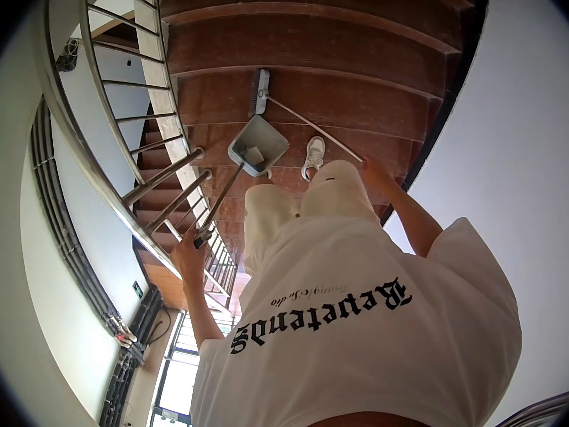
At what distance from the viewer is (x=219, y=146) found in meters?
1.520

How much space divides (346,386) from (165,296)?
4.934 meters

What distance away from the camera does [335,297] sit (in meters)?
0.272

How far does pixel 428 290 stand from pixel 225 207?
86.58 inches

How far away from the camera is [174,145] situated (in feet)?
4.492

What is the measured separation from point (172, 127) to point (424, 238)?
57.78 inches

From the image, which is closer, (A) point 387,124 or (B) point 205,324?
(B) point 205,324

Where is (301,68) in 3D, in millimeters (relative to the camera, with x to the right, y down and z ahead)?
(77, -724, 917)

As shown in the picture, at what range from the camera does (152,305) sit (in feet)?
12.482

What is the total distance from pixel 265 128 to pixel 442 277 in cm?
113.8

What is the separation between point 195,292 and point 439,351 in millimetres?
504

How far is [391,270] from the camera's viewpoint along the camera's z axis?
27.6 cm

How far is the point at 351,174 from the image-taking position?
28.90 inches

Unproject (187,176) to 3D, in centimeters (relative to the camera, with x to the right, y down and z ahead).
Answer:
(-76.1, -28.9, 156.9)

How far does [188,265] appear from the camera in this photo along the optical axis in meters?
0.485

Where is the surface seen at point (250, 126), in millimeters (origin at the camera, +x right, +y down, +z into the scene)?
(-201, -503, 1183)

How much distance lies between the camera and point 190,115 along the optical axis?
1.204m

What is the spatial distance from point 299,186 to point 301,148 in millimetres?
400

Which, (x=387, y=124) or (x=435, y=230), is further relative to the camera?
(x=387, y=124)

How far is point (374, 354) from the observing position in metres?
0.174
